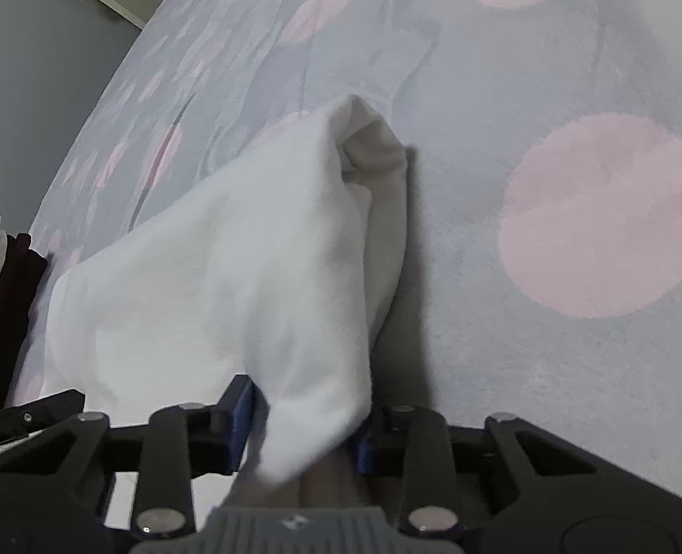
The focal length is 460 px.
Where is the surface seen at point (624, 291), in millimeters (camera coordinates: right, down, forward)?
(80, 4, 112)

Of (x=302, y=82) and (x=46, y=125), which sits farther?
(x=46, y=125)

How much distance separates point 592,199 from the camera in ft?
0.425

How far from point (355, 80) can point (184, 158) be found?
0.580 feet

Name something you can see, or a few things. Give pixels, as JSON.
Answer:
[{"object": "white garment", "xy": [214, 293]}]

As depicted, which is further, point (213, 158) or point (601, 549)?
point (213, 158)

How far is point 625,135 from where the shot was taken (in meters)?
0.129

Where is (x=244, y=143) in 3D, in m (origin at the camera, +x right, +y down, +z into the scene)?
(-0.062, -0.088, 0.294)

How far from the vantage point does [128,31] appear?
2051 mm

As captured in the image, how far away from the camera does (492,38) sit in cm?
18.8

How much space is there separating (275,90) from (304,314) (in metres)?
0.229

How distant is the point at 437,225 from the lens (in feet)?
0.535

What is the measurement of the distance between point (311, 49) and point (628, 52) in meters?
0.220

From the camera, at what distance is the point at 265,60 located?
1.128ft

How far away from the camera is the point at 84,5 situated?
1839mm

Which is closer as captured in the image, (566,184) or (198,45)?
(566,184)

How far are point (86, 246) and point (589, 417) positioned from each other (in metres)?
0.481

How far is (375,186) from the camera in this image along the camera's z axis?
159mm
